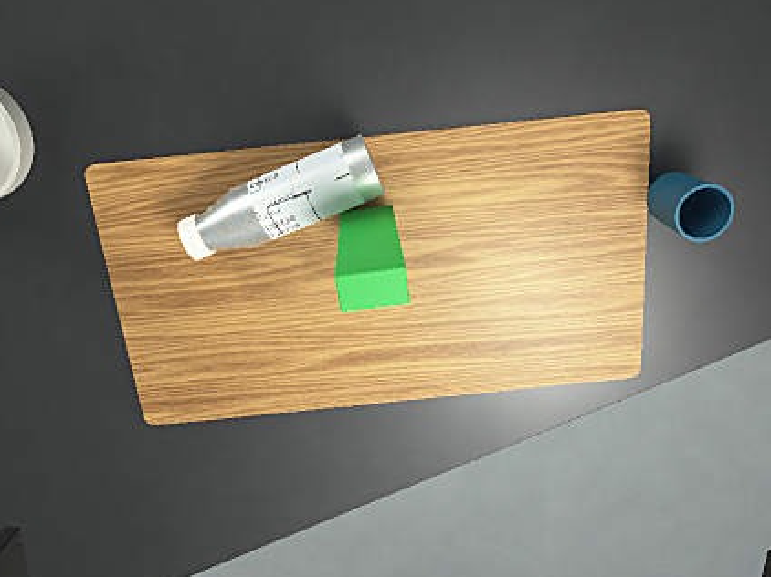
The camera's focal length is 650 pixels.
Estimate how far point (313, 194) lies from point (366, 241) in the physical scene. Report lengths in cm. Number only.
5.8

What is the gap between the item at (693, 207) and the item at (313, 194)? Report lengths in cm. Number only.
19.3

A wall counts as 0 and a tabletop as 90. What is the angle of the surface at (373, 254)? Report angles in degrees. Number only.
0

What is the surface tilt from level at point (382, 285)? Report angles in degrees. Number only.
0

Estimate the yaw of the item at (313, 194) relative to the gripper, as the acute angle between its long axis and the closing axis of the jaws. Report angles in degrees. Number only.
23

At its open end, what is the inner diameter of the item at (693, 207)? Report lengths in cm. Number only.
3.5

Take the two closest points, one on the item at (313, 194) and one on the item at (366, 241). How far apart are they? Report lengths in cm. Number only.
0.5

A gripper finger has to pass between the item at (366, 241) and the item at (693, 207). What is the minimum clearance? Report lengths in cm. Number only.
18.6

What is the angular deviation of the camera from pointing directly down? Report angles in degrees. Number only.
21

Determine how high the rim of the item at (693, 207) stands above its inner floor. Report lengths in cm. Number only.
4.6

